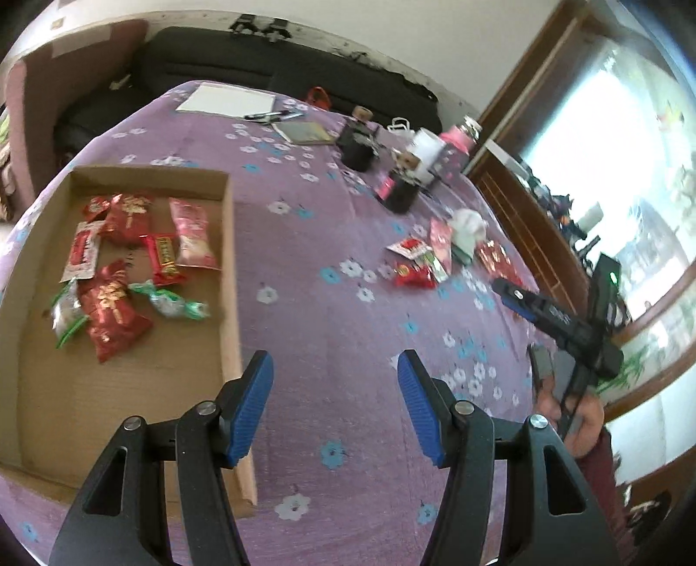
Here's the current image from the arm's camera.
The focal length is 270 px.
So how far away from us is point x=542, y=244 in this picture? About 34.4 inches.
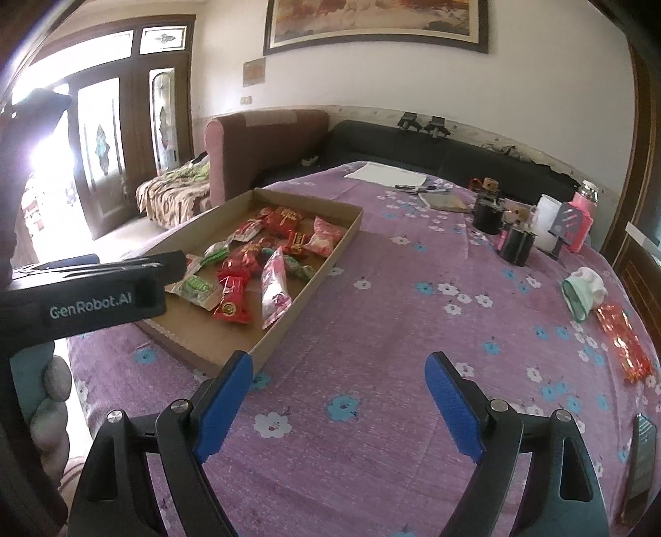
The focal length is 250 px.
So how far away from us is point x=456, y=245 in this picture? About 14.6 inches.
